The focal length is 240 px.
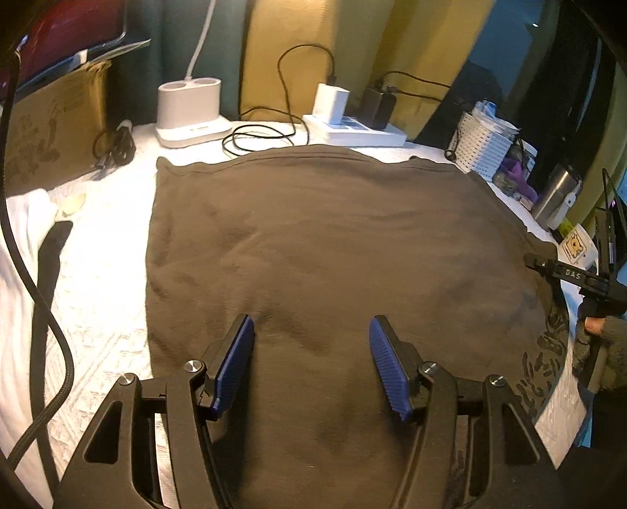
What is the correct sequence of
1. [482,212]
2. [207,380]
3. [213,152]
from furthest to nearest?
1. [482,212]
2. [213,152]
3. [207,380]

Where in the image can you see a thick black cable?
(57, 331)

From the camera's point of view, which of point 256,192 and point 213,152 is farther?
point 213,152

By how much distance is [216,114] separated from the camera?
283 millimetres

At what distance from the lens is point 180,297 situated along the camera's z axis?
0.126 m

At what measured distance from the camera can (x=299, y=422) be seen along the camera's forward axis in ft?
0.303

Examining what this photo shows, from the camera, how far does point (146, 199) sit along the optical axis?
175mm

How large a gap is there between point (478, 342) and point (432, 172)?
257 mm

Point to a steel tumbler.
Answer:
(556,193)

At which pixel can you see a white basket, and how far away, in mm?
[484,150], 350 mm

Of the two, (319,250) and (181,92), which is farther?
(181,92)

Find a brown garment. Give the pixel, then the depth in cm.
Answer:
[313, 243], 16.8 cm

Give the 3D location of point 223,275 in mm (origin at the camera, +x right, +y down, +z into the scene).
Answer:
(-54, 10, 139)

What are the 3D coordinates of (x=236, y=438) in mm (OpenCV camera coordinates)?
(-35, 81, 83)

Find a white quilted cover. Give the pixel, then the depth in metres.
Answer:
(105, 255), 0.131 metres

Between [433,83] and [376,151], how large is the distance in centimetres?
18.6

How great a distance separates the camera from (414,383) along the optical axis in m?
0.070

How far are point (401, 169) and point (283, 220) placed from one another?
0.621 ft

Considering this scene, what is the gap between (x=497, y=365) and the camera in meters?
0.139

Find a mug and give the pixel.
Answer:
(578,246)

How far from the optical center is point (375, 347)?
4.35 inches

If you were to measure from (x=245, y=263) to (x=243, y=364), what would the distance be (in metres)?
0.066

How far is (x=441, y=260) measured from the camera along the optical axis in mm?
200
